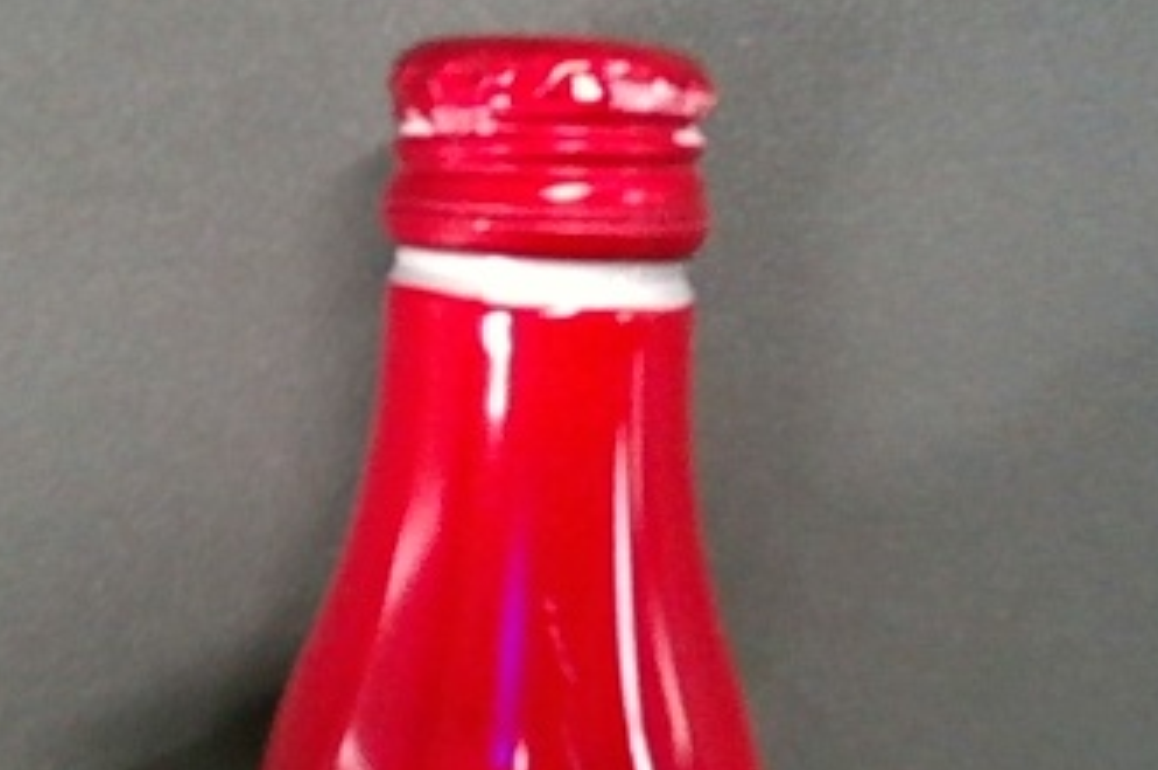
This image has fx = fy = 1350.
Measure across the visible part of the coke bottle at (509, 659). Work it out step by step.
Real span ≈ 3.9 cm
Endpoints: (302, 659), (729, 659)
Apparent span = 729 - 302 = 427 px
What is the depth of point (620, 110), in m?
0.111
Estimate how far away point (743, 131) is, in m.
0.144
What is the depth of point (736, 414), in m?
0.150
